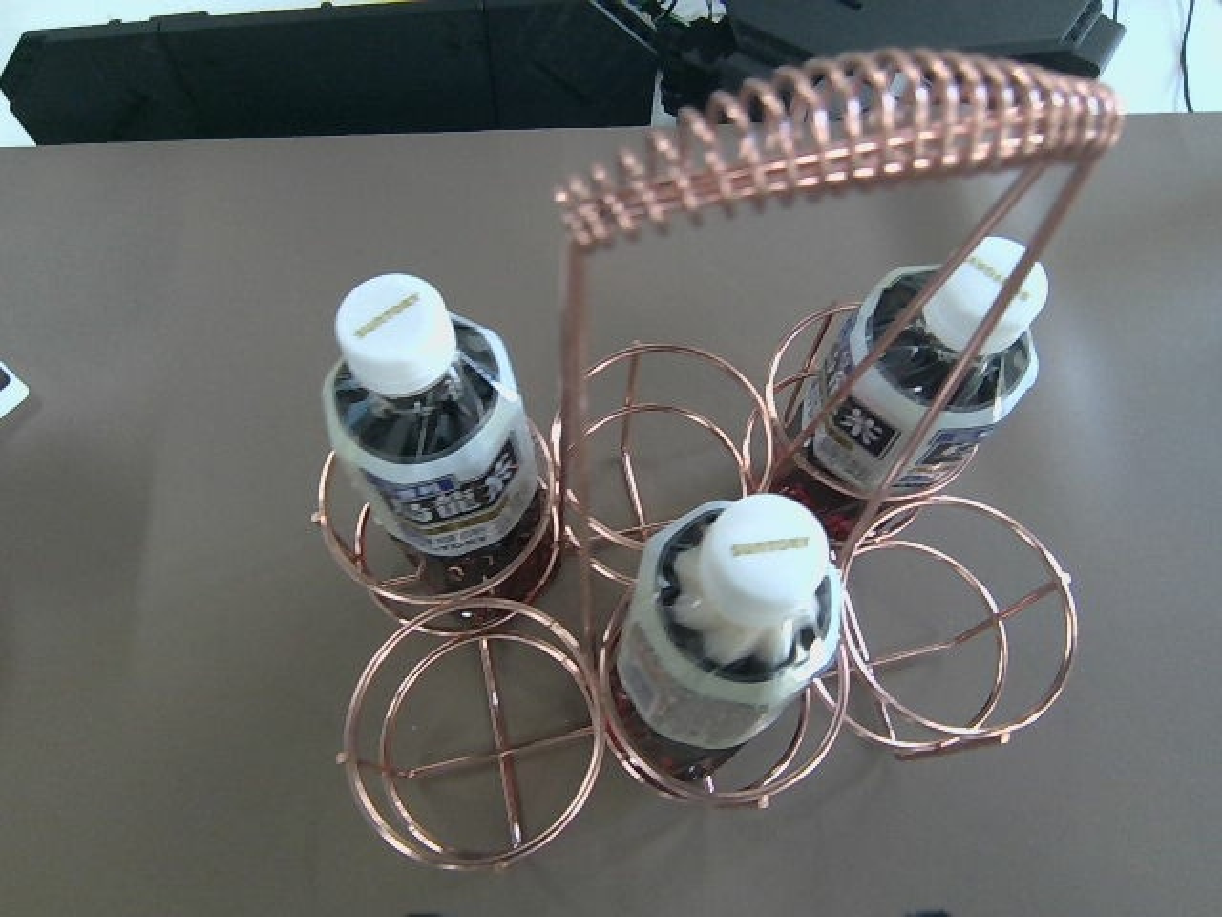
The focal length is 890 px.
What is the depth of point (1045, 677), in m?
0.43
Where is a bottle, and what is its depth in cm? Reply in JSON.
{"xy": [732, 625], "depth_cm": 23.7}
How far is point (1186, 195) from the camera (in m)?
0.54
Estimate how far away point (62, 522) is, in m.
0.44
